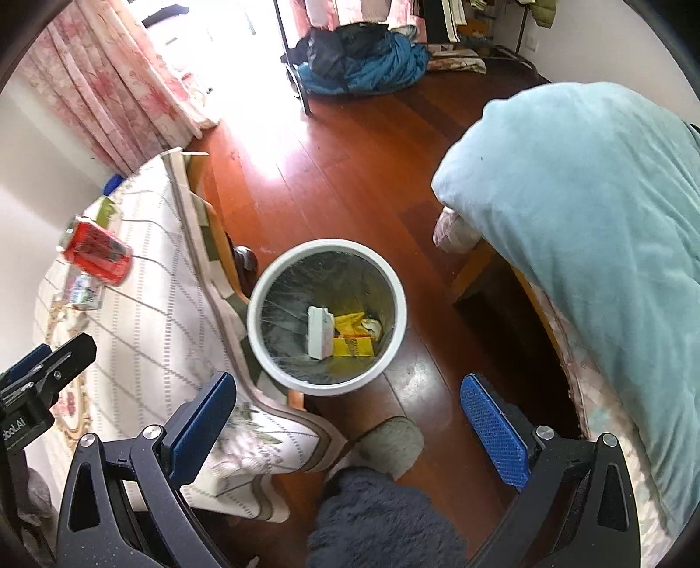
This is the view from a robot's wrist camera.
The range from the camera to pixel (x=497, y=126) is 200 mm.
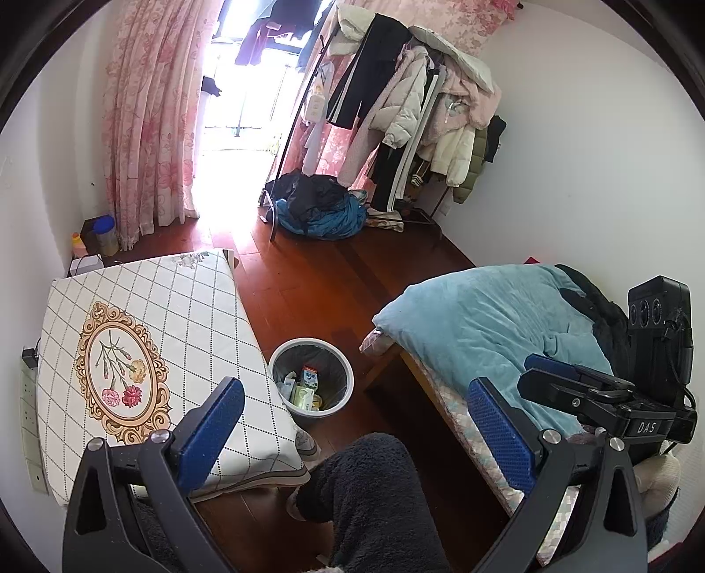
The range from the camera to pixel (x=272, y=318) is 1159 mm.
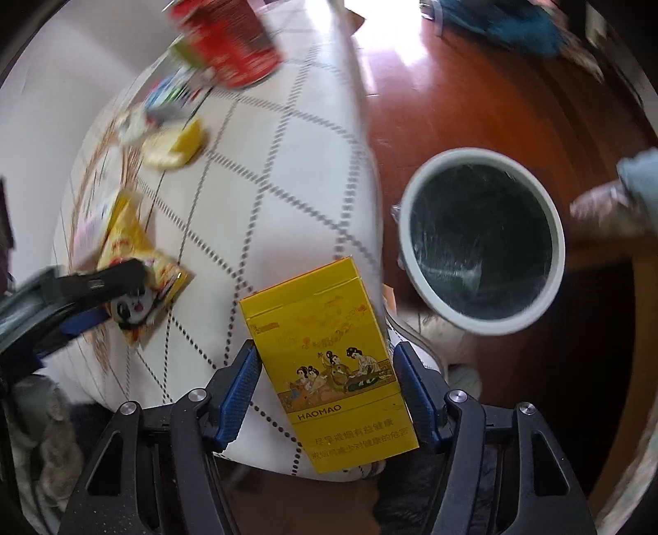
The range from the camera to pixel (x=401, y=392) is 105 mm.
